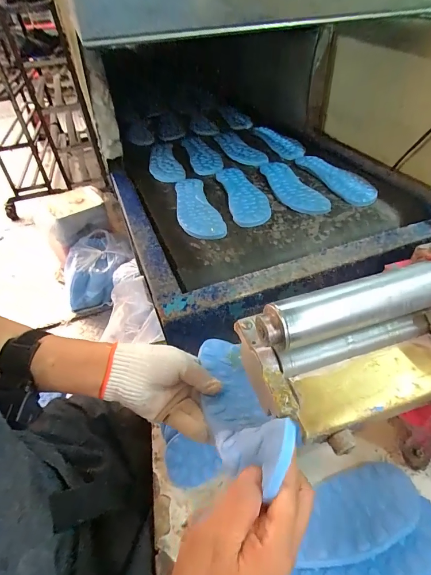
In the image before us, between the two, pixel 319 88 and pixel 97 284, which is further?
pixel 97 284

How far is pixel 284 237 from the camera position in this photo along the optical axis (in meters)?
0.59

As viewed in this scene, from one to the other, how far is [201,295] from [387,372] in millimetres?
271

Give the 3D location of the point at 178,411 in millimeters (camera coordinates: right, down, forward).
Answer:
(-41, 137, 357)

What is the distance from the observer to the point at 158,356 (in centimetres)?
34.5

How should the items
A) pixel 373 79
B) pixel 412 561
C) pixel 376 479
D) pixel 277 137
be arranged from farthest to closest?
1. pixel 277 137
2. pixel 373 79
3. pixel 376 479
4. pixel 412 561

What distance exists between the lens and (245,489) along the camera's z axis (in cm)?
21.9

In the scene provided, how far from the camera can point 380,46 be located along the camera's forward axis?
0.69m

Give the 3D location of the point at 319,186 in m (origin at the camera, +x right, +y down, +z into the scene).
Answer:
(0.235, -0.228, 0.727)

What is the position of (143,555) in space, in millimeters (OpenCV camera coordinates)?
(-81, 300, 363)

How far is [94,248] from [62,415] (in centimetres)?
108.8

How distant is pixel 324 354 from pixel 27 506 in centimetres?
27.4

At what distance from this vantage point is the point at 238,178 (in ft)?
2.41

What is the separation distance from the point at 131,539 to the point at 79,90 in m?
1.89

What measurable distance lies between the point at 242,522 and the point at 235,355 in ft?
0.72

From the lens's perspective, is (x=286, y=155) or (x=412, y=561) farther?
(x=286, y=155)

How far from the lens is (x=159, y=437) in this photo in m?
0.44

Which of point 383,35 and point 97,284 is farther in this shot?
point 97,284

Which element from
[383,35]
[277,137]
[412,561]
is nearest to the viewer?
[412,561]

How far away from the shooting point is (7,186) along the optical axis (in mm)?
2050

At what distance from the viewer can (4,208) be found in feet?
6.71

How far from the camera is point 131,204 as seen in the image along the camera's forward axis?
2.256ft

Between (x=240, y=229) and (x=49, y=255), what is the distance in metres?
1.86
